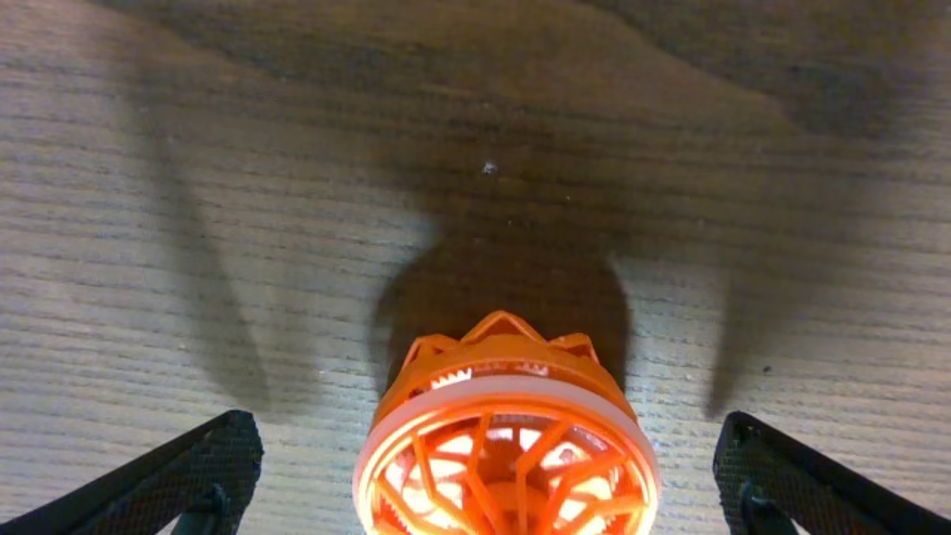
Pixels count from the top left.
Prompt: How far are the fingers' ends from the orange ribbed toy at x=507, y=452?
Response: Roughly 2 cm.

